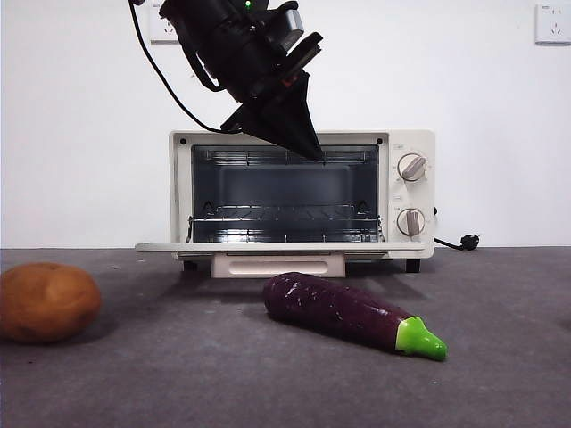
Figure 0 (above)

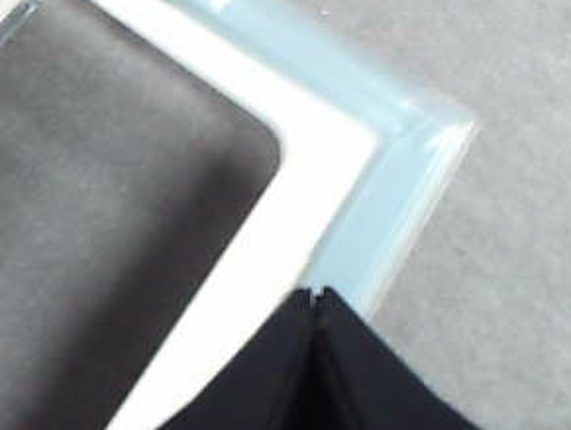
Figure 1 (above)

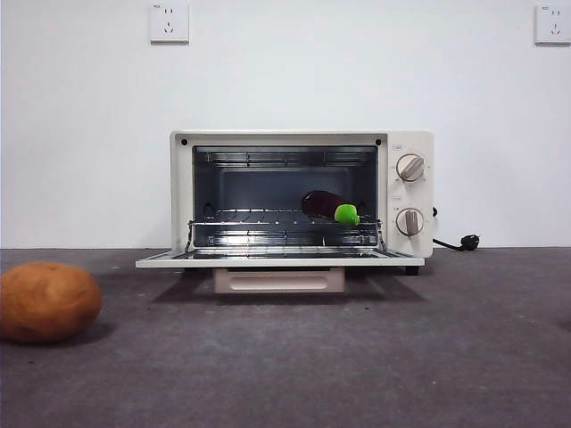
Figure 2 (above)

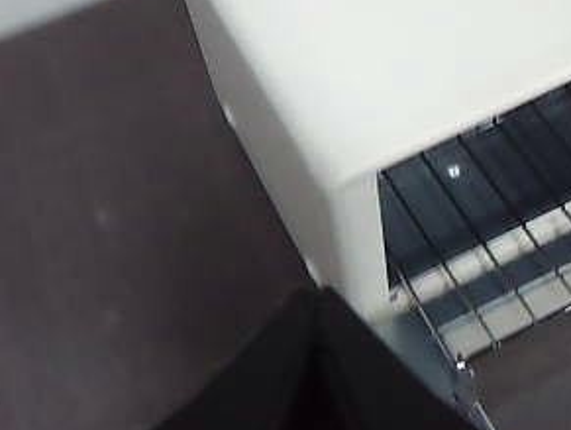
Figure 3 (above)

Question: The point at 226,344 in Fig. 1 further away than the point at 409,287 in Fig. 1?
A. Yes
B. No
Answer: B. No

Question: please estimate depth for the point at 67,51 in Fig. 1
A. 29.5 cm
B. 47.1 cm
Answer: A. 29.5 cm

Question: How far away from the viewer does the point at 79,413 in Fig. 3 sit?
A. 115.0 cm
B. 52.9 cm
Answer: B. 52.9 cm

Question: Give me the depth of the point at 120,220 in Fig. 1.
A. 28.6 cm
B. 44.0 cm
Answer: A. 28.6 cm

